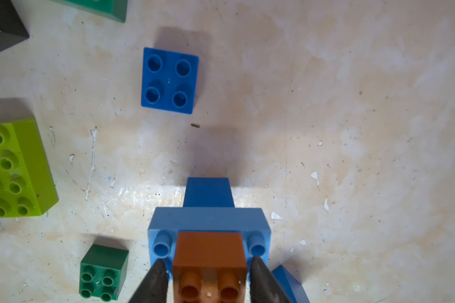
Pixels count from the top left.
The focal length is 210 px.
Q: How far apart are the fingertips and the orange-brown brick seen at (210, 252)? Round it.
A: 1 centimeter
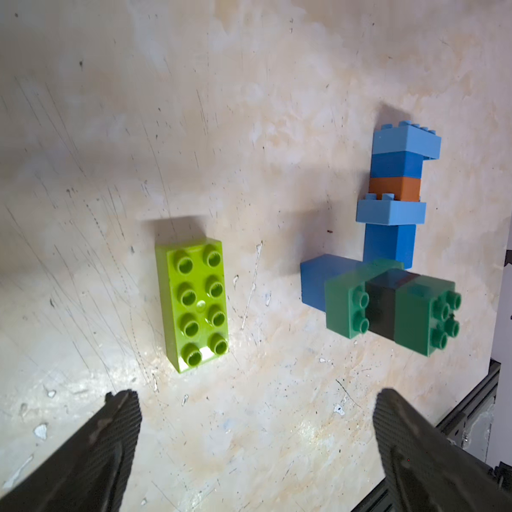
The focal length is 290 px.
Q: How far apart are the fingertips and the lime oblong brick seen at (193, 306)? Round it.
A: 6 centimeters
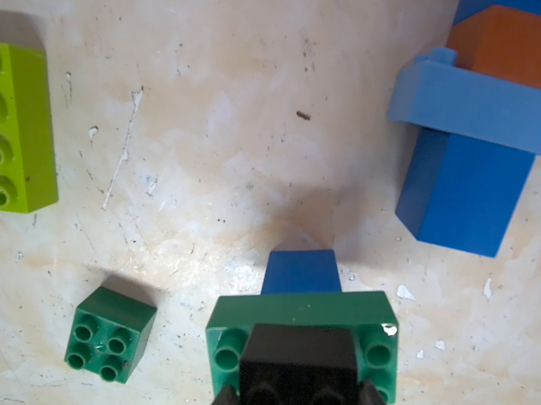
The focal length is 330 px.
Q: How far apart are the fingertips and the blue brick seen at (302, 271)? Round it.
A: 5 centimeters
